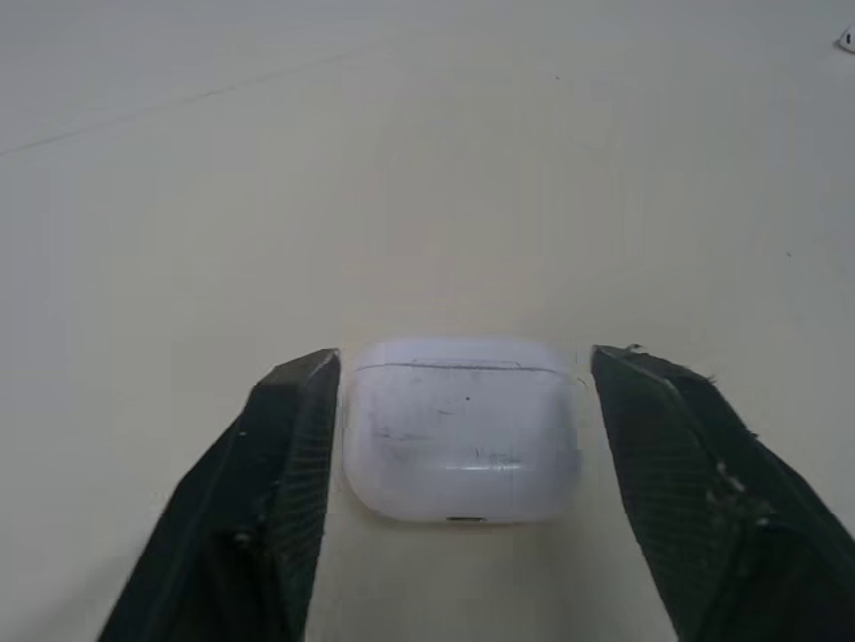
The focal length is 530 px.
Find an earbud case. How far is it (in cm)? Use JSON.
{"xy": [460, 427], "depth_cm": 10.2}
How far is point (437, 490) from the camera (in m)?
0.099
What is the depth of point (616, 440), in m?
0.088
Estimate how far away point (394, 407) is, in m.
0.104
